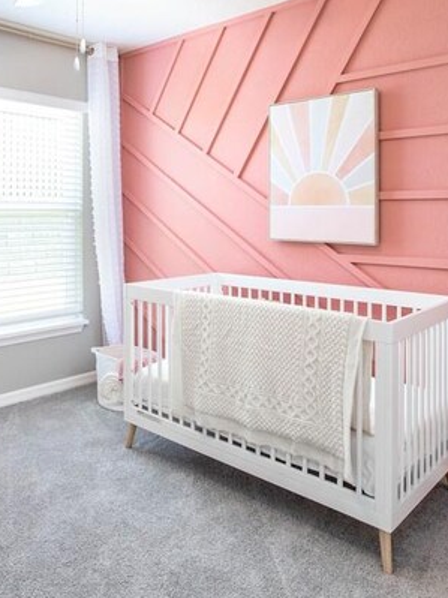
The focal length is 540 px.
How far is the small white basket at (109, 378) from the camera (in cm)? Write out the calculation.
Opposite edges: (107, 345), (108, 409)
Physical size ≈ 35.7 cm
Size in pixels = √((108 - 107)² + (409 - 345)²) = 64 px
Depth = focal length · physical size / size in pixels = 540 · 35.7 / 64 = 301.2 cm
